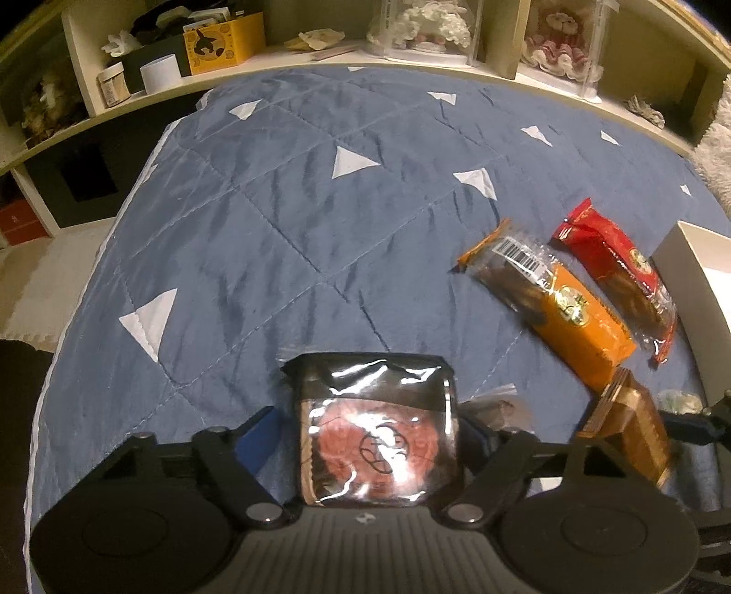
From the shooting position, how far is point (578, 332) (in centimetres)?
16.7

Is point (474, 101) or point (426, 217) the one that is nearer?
point (426, 217)

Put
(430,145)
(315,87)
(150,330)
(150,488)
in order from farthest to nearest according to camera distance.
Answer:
(315,87) → (430,145) → (150,330) → (150,488)

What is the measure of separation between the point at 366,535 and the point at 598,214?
0.911ft

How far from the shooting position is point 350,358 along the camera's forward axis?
14.0 cm

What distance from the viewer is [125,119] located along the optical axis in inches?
15.83

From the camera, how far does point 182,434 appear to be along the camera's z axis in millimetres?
138

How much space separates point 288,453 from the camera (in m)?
0.141

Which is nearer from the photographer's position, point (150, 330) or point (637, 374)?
point (150, 330)

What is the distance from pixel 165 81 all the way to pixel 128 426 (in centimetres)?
54.6

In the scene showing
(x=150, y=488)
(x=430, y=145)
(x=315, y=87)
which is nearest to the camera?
(x=150, y=488)

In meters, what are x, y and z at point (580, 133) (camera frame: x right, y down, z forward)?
(0.276, -0.255, 0.313)

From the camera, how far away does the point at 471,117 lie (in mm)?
289

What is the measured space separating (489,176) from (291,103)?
211 millimetres

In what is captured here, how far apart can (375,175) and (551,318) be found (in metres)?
0.157

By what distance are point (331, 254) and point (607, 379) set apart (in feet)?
0.596

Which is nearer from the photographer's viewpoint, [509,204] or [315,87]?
[509,204]

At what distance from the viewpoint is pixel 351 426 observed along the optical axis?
129 mm

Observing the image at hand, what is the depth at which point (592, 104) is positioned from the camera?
0.365 metres

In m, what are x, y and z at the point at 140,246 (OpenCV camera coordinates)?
(-0.152, -0.059, 0.192)

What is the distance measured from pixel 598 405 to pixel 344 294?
159mm

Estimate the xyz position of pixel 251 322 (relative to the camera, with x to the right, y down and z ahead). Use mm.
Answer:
(-58, -6, 170)

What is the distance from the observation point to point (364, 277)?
7.48 inches
